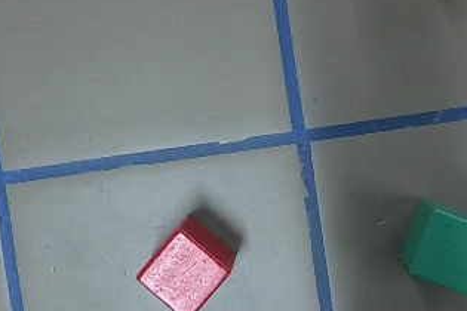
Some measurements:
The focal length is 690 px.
From the image, the width of the red block is estimated at 0.049 metres.
